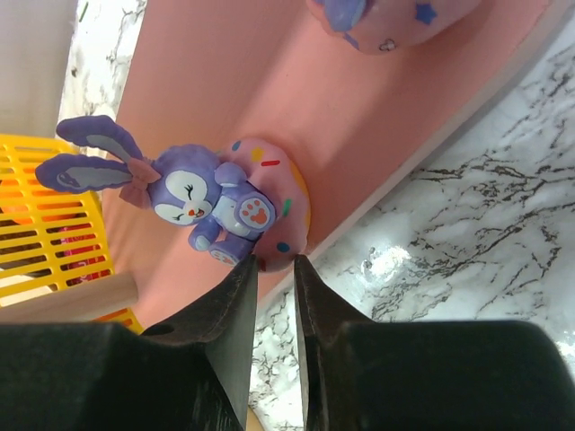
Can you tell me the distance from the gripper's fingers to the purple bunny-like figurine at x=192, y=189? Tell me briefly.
46 mm away.
